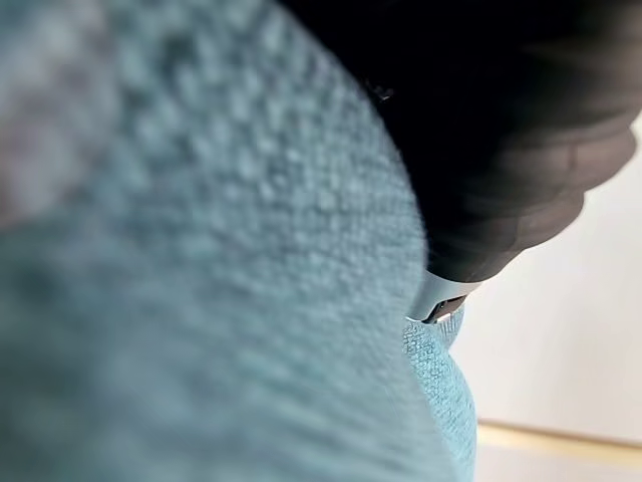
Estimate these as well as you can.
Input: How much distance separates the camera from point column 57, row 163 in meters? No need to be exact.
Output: 0.05m
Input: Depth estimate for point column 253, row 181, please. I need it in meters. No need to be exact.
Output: 0.06m
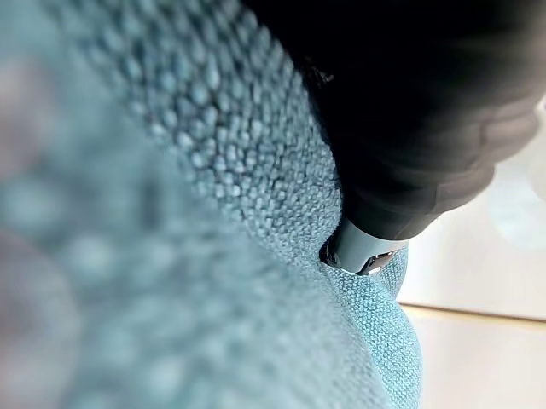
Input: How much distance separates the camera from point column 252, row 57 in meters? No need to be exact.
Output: 0.07m
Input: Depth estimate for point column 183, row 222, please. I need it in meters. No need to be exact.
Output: 0.05m
